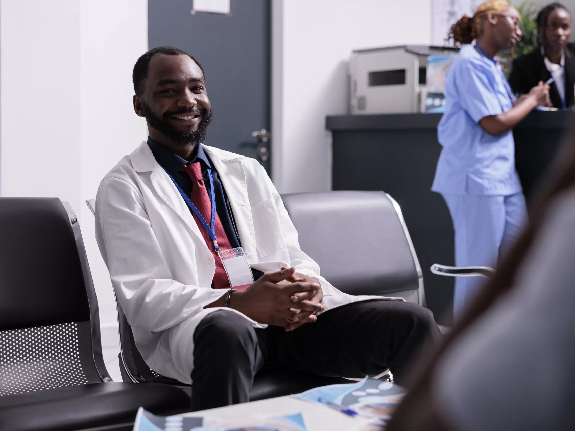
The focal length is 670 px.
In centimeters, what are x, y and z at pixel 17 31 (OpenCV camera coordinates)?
(-107, -73, 268)

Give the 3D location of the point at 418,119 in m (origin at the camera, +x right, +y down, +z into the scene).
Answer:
(0.67, -0.49, 3.42)

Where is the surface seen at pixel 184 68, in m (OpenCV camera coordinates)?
(-0.28, -0.40, 1.82)

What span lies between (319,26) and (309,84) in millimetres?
347

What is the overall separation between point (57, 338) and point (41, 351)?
0.04 metres

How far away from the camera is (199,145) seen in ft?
6.02

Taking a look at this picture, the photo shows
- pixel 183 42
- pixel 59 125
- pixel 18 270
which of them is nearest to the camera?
pixel 18 270

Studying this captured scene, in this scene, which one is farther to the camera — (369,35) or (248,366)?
(369,35)

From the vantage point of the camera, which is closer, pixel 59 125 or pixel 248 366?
pixel 248 366

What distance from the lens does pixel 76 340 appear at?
1593 millimetres

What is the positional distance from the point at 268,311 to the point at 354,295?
41cm

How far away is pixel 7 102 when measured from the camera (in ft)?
8.86

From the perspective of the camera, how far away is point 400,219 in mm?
2031

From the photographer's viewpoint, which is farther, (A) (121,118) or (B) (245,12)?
(B) (245,12)

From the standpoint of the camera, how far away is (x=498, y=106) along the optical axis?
8.93 ft

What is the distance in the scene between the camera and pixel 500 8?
278 centimetres

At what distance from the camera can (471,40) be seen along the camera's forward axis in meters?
2.97

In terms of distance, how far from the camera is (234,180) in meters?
1.82

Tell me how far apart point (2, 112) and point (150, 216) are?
1421 mm

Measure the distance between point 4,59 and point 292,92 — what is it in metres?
1.64

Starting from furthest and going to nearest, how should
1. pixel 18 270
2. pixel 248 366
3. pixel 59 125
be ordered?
pixel 59 125 > pixel 18 270 > pixel 248 366

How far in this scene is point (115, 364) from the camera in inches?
115

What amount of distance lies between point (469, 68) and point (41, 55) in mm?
1740
